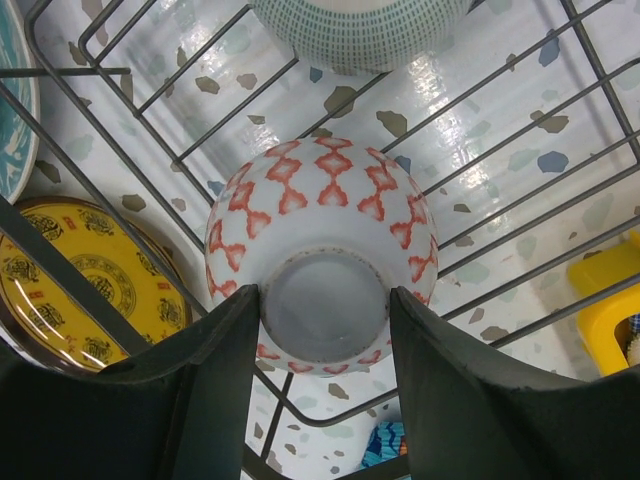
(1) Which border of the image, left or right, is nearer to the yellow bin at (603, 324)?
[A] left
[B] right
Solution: B
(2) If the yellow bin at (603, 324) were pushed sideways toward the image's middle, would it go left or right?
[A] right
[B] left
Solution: B
